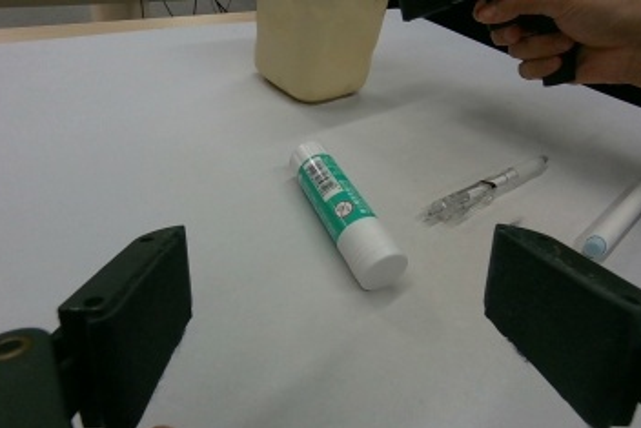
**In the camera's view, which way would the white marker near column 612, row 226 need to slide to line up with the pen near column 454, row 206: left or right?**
left

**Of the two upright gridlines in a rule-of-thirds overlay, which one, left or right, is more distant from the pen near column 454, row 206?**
left

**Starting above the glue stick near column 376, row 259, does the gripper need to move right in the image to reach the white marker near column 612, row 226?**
yes

